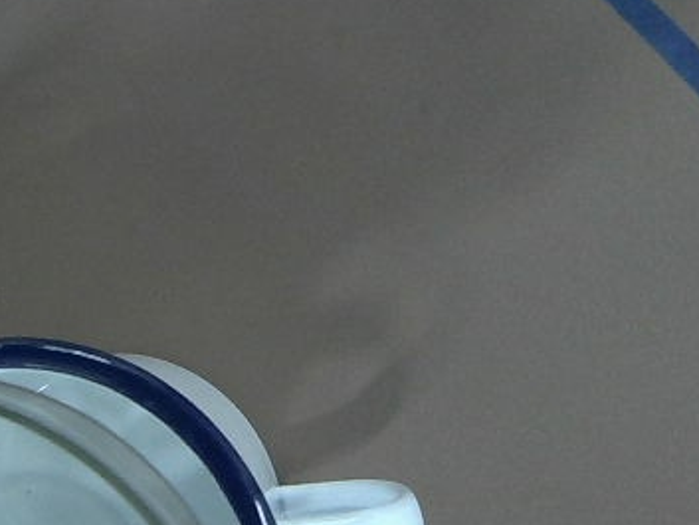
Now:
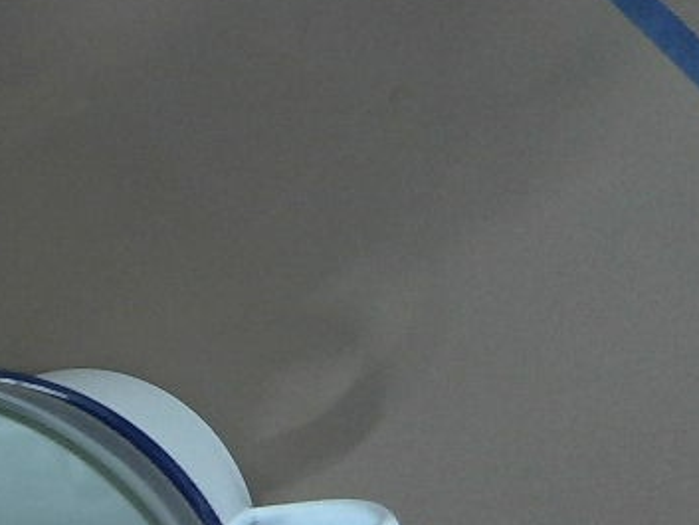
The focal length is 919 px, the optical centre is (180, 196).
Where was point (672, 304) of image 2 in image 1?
[678, 309]
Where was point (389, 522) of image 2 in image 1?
[407, 497]
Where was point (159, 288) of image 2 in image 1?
[196, 280]
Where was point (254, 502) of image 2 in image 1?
[280, 481]
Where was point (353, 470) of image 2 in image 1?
[373, 456]
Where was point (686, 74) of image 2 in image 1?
[697, 95]
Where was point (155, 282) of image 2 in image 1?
[193, 274]
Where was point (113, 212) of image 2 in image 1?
[155, 209]
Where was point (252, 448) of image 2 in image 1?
[279, 432]
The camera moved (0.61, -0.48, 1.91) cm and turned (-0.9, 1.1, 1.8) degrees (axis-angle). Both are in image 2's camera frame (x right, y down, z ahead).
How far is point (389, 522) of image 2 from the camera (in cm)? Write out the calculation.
Match in image 1: (407, 497)
Lens distortion: small
Without the rotation = (407, 497) rotated by (0.9, -1.1, -1.8) degrees = (396, 473)
Parallax in y = 473 − 522 = -49 px
Pixels from centre = 473 − 196 = 277 px
Depth = (focal length × move down − pixels from centre × move ahead) ÷ parallax = (919 × (-0.48) − 277 × 1.91) ÷ (-49) = (-441.12 − 529.07) ÷ (-49) = -970.19 ÷ (-49) = 19.8 cm
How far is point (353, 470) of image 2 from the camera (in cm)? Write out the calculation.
Match in image 1: (373, 456)
Lens distortion: small
Without the rotation = (373, 456) rotated by (0.9, -1.1, -1.8) degrees = (362, 434)
Parallax in y = 434 − 470 = -36 px
Pixels from centre = 434 − 196 = 238 px
Depth = (focal length × move down − pixels from centre × move ahead) ÷ parallax = (919 × (-0.48) − 238 × 1.91) ÷ (-36) = (-441.12 − 454.58) ÷ (-36) = -895.7 ÷ (-36) = 24.9 cm
